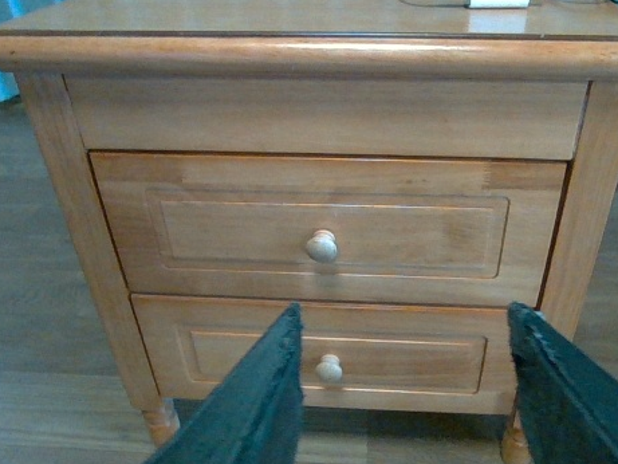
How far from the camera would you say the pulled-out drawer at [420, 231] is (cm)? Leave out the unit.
42.9
